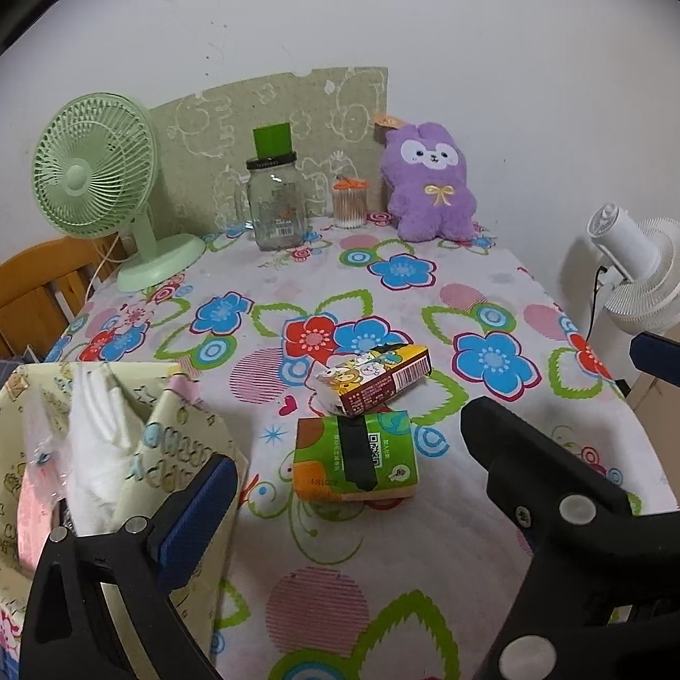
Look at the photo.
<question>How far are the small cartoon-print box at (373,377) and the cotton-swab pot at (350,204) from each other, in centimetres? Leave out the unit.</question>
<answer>37.0</answer>
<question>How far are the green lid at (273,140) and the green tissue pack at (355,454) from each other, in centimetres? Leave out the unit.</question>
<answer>39.7</answer>
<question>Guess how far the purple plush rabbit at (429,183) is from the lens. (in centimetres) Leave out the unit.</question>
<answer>40.6</answer>
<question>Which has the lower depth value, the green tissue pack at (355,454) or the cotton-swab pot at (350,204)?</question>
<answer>green tissue pack</answer>
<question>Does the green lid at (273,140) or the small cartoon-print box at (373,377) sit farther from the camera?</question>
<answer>green lid</answer>
